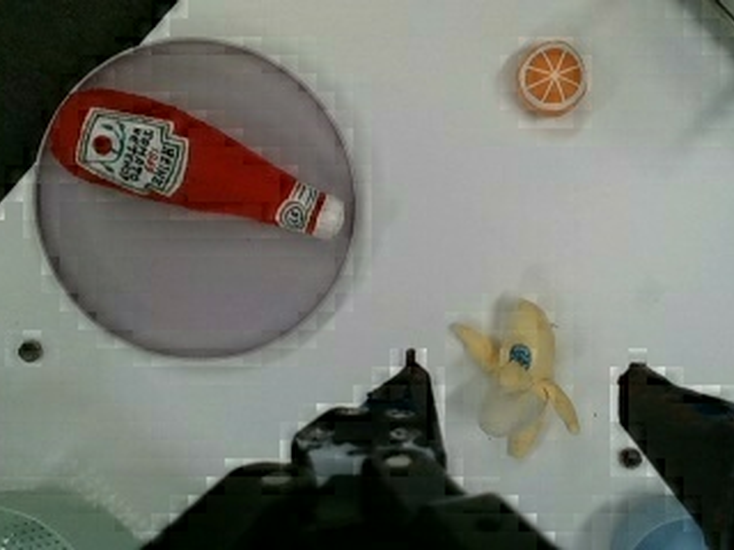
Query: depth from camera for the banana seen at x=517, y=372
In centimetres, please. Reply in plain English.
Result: The banana seen at x=517, y=372 sits 55.7 centimetres from the camera.
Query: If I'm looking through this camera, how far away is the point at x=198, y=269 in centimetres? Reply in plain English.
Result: Relative to the camera, the point at x=198, y=269 sits at a depth of 55.5 centimetres.
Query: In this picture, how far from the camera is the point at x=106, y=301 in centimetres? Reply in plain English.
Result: From where the picture was taken, the point at x=106, y=301 is about 55.2 centimetres away.
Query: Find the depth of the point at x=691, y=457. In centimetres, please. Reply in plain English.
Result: The point at x=691, y=457 appears at a camera distance of 14.5 centimetres.
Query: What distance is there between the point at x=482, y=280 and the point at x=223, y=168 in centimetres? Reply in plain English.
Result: The actual distance between the point at x=482, y=280 and the point at x=223, y=168 is close to 21.5 centimetres.
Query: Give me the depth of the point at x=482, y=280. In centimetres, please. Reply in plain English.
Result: The point at x=482, y=280 lies at roughly 55.5 centimetres from the camera.
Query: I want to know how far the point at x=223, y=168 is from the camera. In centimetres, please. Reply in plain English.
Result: The point at x=223, y=168 sits 50.8 centimetres from the camera.
